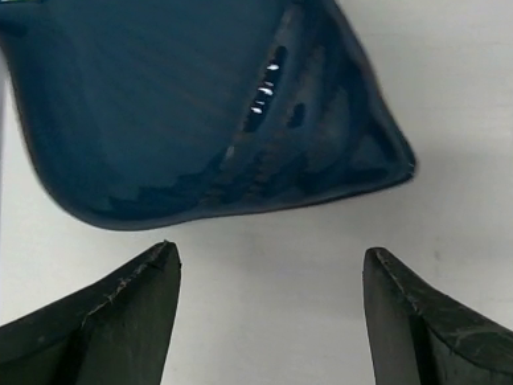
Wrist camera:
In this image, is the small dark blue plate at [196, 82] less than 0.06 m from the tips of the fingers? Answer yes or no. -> No
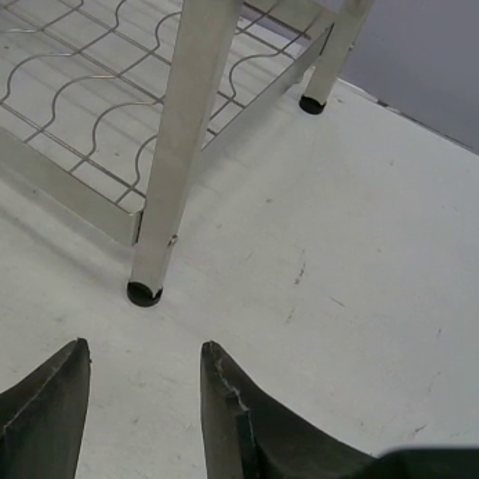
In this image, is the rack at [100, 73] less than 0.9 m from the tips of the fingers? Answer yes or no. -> Yes
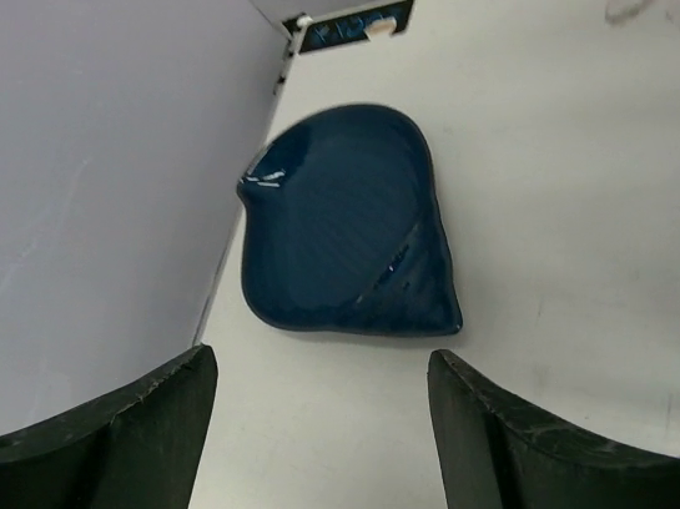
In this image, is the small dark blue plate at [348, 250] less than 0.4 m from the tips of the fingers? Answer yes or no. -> Yes
